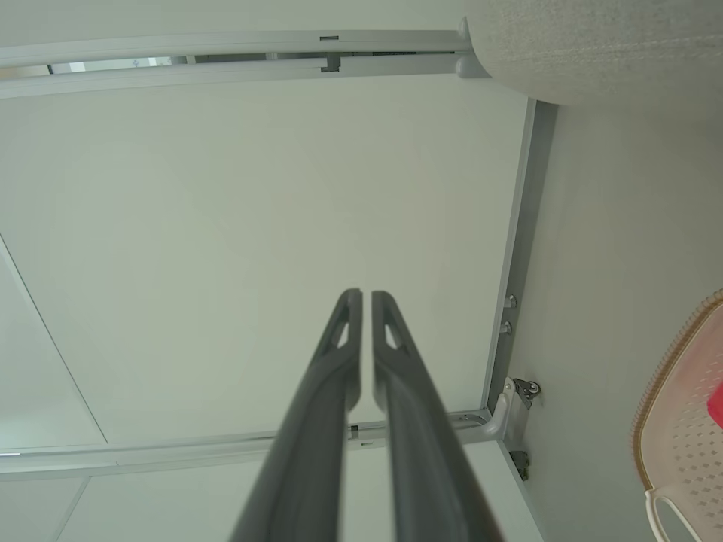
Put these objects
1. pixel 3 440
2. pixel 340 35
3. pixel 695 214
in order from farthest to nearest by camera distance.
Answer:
pixel 3 440, pixel 340 35, pixel 695 214

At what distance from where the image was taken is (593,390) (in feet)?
2.433

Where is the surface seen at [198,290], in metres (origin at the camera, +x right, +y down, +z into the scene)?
(-0.392, 0.047, 0.879)

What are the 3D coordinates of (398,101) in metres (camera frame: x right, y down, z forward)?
(0.074, -0.340, 0.741)

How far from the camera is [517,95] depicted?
745 mm

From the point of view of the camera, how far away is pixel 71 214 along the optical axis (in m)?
0.772

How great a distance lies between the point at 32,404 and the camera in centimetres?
97.7

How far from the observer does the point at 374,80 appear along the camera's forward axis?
28.32 inches

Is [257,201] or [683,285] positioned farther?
[257,201]

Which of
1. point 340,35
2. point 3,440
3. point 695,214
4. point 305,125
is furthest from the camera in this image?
point 3,440

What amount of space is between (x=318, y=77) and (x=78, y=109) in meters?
0.470

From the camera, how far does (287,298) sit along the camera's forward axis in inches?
36.04

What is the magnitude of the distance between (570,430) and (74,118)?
1227mm

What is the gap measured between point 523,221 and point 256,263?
66.0 centimetres

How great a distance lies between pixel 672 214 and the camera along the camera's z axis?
54.0cm

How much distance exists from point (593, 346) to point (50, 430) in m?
1.428

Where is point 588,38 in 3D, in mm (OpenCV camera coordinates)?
(143, -146, 230)

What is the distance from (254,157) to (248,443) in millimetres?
808

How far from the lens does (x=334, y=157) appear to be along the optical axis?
2.555 ft

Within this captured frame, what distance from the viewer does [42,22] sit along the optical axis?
622 millimetres

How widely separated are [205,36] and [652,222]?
2.699 ft

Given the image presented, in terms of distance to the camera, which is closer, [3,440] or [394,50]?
[394,50]

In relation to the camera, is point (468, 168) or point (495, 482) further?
point (495, 482)
